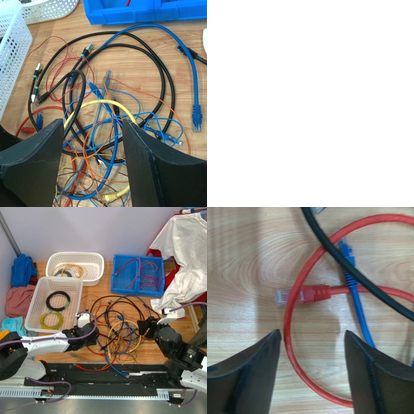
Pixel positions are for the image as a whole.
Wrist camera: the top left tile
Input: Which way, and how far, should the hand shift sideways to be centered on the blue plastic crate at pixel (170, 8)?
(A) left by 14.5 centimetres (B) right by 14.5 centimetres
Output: (B) right by 14.5 centimetres
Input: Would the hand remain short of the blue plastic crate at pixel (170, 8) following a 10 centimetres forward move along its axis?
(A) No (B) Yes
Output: (B) Yes
